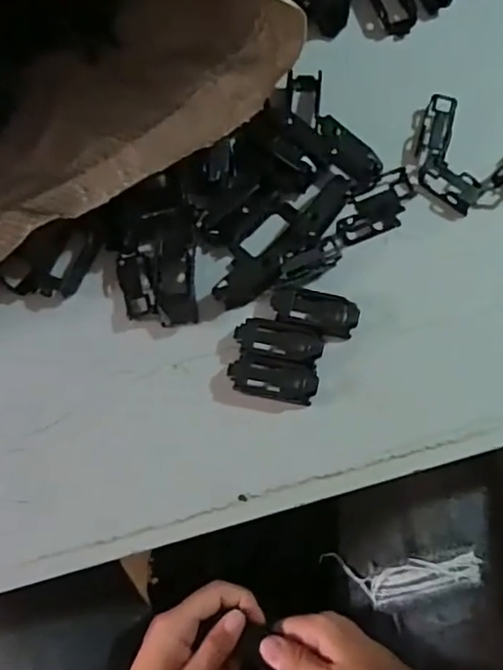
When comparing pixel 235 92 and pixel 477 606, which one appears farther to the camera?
pixel 477 606

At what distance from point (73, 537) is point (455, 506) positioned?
256 millimetres

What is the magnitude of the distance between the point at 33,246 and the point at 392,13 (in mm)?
274

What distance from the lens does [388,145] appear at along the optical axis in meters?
0.381

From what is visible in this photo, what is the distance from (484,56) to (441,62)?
0.094ft

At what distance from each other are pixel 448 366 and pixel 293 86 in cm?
20.4

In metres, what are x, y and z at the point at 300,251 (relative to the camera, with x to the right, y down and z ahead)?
(0.029, -0.049, 0.356)

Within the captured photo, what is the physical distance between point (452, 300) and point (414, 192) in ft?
0.238

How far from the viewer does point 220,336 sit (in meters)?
0.361

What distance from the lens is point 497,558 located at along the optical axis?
413mm

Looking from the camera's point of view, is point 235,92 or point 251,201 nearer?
point 235,92

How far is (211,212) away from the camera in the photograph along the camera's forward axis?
1.196ft

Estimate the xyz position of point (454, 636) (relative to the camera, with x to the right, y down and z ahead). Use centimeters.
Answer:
(13.8, 20.4, 39.3)

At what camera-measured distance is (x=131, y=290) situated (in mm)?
366

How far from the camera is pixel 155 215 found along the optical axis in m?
0.362

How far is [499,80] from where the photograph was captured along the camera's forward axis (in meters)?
0.390

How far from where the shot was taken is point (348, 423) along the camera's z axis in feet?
1.125

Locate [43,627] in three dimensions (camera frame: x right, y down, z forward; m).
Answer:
(-0.152, 0.216, 0.455)

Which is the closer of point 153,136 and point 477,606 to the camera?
point 153,136

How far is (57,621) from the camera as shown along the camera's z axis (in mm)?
462

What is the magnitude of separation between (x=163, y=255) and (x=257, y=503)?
153 millimetres
